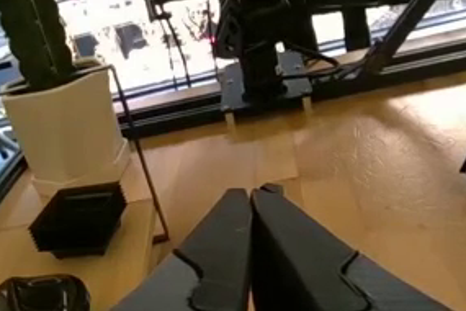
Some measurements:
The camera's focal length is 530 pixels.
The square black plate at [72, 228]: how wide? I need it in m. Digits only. 0.078
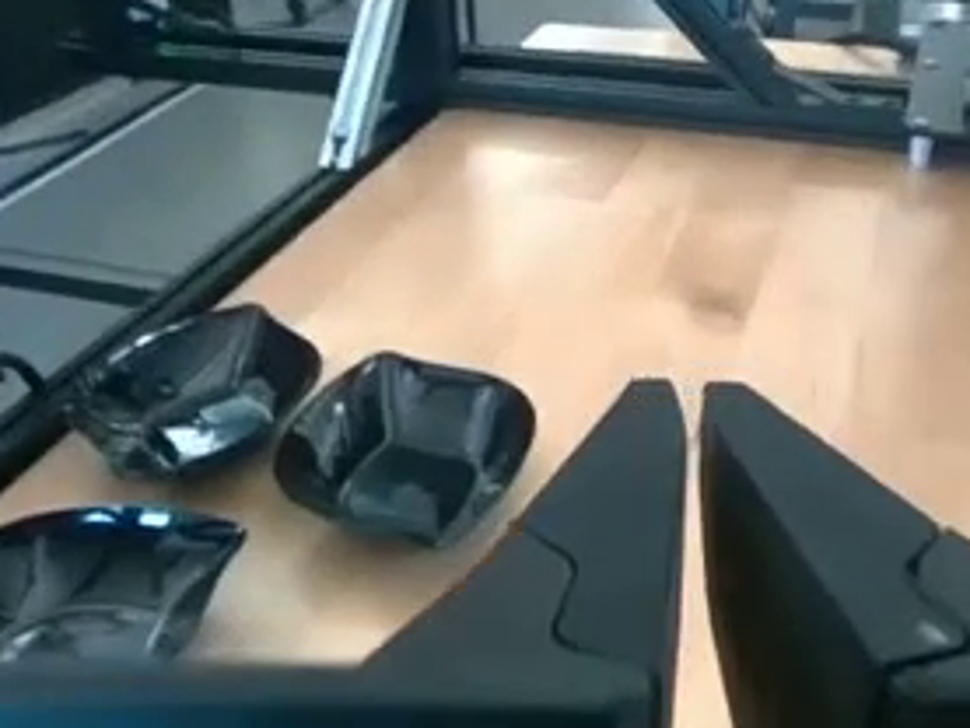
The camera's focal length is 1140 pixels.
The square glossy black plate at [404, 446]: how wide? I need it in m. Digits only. 0.077
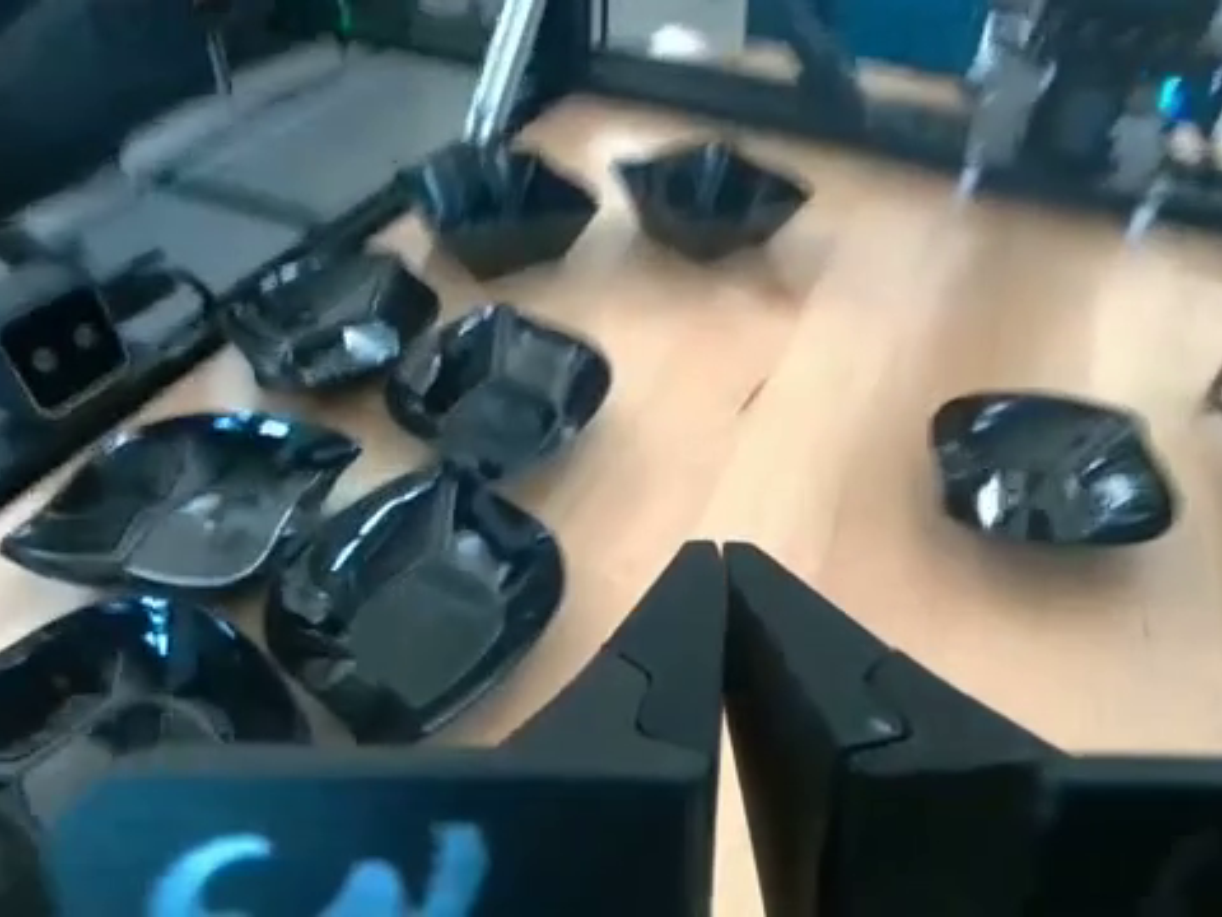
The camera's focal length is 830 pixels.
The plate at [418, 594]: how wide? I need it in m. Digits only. 0.084
